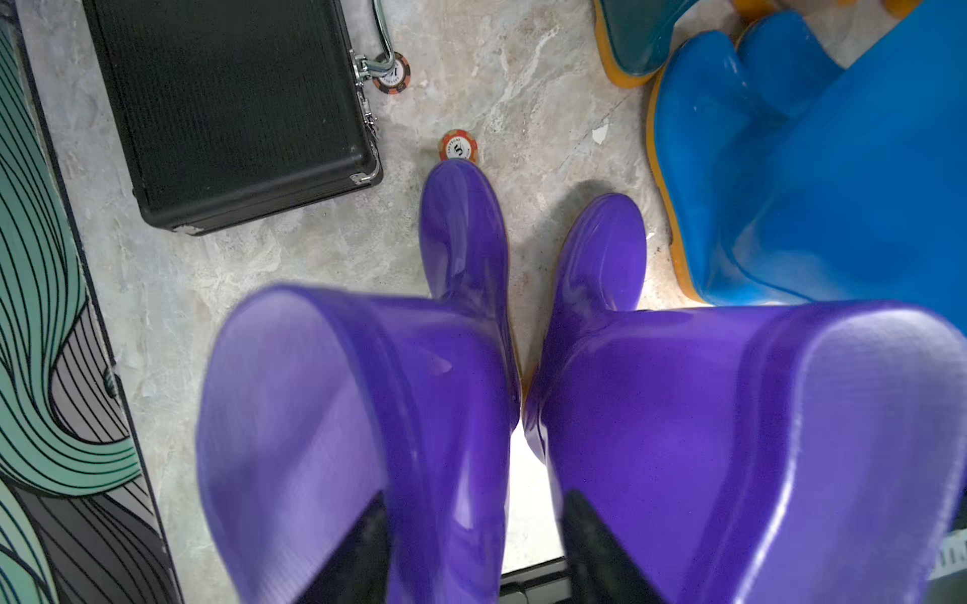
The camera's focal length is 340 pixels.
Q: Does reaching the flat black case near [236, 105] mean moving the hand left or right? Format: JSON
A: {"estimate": "left"}
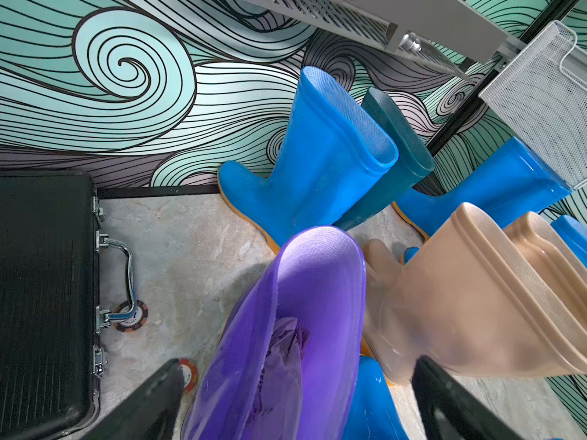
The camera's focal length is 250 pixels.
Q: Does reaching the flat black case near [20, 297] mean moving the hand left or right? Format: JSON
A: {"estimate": "left"}
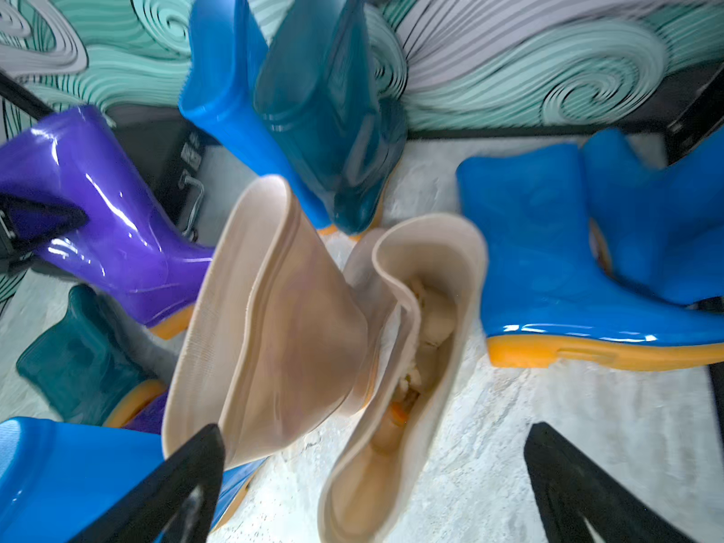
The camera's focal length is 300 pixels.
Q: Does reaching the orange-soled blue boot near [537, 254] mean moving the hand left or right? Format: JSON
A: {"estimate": "right"}
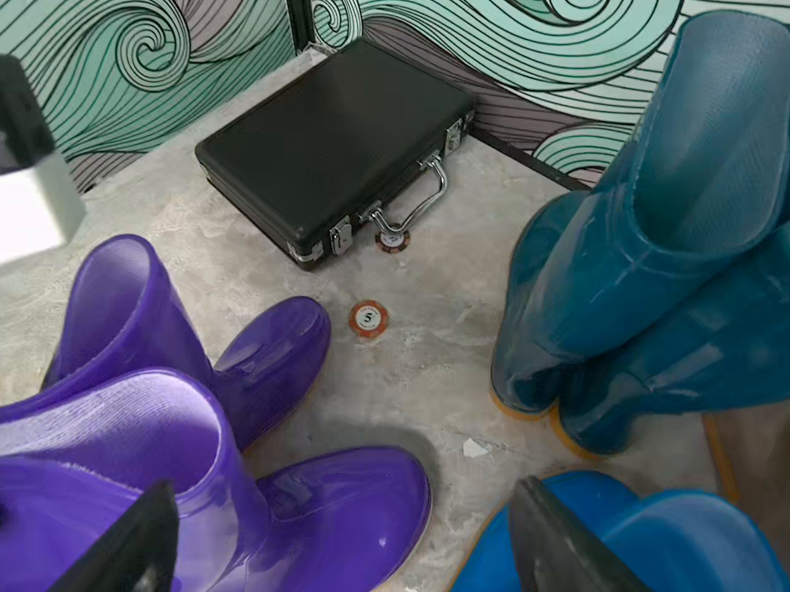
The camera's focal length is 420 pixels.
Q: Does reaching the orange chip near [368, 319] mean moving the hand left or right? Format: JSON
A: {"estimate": "right"}
